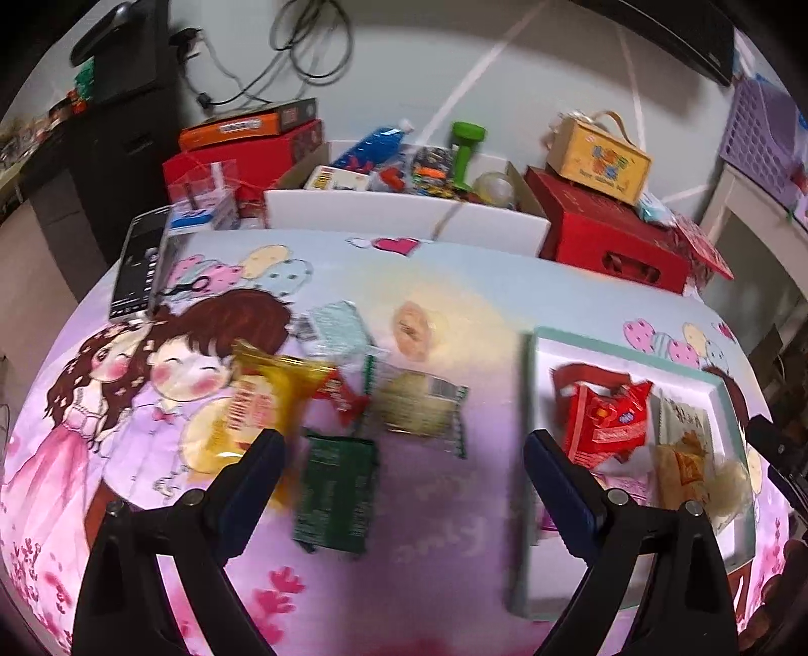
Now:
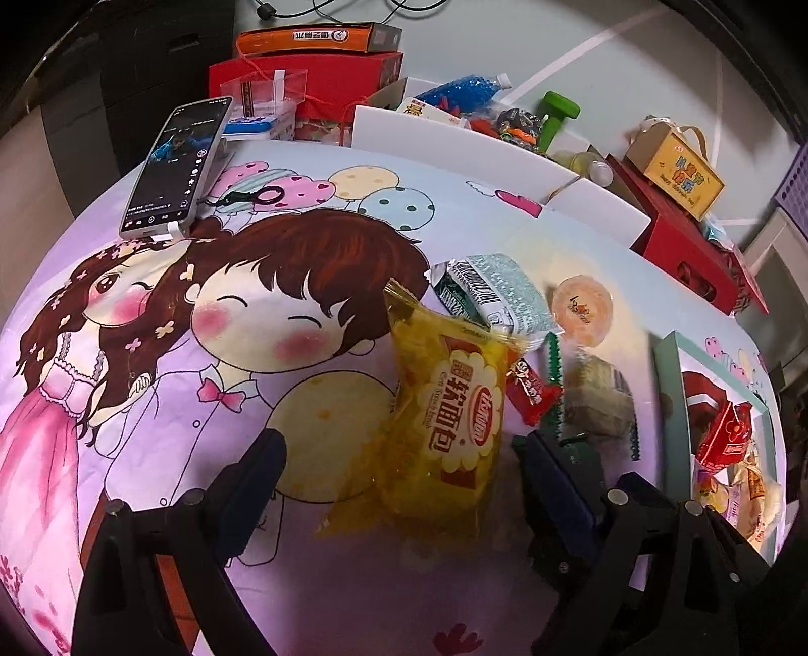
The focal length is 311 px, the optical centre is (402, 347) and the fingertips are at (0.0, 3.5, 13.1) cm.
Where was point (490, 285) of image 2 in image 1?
[315, 328]
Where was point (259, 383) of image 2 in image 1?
[183, 407]
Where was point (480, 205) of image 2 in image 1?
[355, 258]
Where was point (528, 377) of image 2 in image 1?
[339, 391]
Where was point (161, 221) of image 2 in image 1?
[133, 310]
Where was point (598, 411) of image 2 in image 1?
[402, 415]
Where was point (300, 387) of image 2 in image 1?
[203, 408]
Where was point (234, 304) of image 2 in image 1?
[173, 363]
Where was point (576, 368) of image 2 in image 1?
[387, 381]
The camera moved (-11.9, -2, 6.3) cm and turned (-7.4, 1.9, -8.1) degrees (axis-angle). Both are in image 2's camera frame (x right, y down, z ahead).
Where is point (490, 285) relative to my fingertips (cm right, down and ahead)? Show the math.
Match in image 1: (315, 328)
Lens distortion: small
Without the rotation = (315, 328) rotated by (7.4, -1.9, 8.1) degrees = (309, 274)
Disparity in x = 309 - 490 = -181 px
Pixels from centre = 309 - 402 = -93 px
Depth = (focal length * move right - pixels from centre * move ahead) / disparity = (311 * (-11.9) - (-93) * 6.3) / (-181) = (-3700.9 - (-585.9)) / (-181) = -3115 / (-181) = 17.2 cm
Right of the camera ~ 5.1 cm
Down from the camera ~ -3.5 cm
Offset = (right, down, depth) - fingertips = (5.1, -3.5, 17.2) - (0.0, 3.5, 13.1) = (5.1, -7.0, 4.1) cm
Would the fingertips close on that exact spot? no
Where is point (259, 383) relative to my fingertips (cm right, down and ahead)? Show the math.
Match in image 1: (183, 407)
Lens distortion: too large to triangulate
Estimated depth ~ 13.5 cm
Right of the camera ~ -6.7 cm
Down from the camera ~ 1.7 cm
Offset = (right, down, depth) - fingertips = (-6.7, 1.7, 13.5) - (0.0, 3.5, 13.1) = (-6.7, -1.8, 0.4) cm
Would the fingertips close on that exact spot? no
